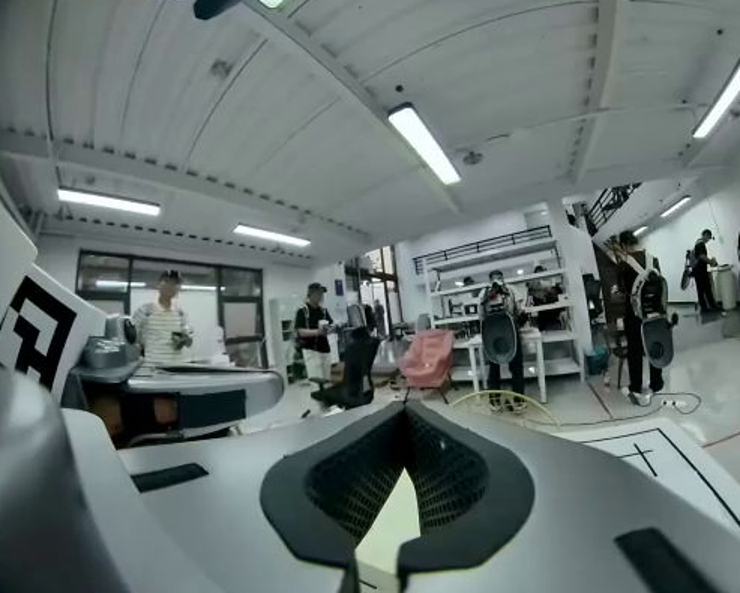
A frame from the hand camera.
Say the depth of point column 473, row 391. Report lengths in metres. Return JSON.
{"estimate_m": 2.684}
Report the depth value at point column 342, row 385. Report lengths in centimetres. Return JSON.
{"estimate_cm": 209.7}
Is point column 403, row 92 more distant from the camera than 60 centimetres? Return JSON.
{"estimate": true}
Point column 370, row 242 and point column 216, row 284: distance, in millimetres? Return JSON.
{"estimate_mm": 3087}
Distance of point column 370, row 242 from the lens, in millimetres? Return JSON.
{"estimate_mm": 4441}
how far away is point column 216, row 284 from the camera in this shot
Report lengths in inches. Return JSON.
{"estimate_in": 160.1}
